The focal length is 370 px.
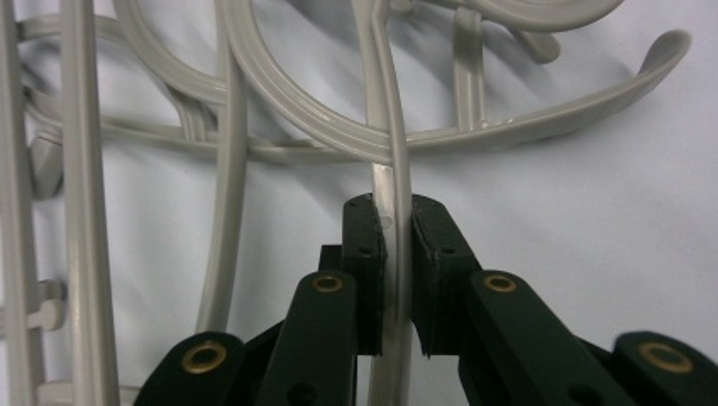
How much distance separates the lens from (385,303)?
0.289 ft

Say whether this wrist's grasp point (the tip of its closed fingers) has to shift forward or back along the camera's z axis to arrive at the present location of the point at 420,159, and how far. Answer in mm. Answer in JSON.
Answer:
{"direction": "forward", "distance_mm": 26}

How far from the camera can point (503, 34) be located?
5.78 inches

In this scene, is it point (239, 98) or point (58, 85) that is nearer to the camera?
point (239, 98)

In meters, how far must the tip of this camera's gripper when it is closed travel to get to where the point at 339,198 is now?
0.032

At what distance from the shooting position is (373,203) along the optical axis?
0.325 feet

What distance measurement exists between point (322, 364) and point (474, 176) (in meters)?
0.102

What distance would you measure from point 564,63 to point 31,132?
0.725 ft

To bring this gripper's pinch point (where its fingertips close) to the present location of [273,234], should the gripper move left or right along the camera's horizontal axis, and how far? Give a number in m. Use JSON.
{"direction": "left", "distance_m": 0.041}

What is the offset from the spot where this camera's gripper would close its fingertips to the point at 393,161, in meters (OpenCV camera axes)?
(0.000, -0.017, -0.017)

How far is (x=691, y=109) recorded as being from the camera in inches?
5.21

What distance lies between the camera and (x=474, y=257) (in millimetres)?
75

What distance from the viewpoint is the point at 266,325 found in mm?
128

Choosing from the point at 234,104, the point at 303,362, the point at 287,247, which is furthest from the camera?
the point at 287,247

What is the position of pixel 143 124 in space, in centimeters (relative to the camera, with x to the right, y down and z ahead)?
(-9.0, -3.3, 15.2)

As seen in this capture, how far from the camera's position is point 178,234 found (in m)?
0.142

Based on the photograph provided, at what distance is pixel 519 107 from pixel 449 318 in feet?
0.320

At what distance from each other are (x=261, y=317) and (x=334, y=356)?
0.084 metres

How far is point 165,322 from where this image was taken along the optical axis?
13.4 centimetres

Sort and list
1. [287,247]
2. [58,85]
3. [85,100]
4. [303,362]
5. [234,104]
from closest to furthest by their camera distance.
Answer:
[303,362] < [85,100] < [234,104] < [287,247] < [58,85]

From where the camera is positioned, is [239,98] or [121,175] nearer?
[239,98]

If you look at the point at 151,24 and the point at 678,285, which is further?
the point at 151,24

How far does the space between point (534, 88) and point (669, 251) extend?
73mm

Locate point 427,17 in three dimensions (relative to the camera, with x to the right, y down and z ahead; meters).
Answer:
(0.029, -0.077, 0.152)

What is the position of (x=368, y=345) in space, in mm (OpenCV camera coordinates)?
(2, 30, 78)

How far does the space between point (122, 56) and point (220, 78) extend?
0.272 ft

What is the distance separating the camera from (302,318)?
0.061 m
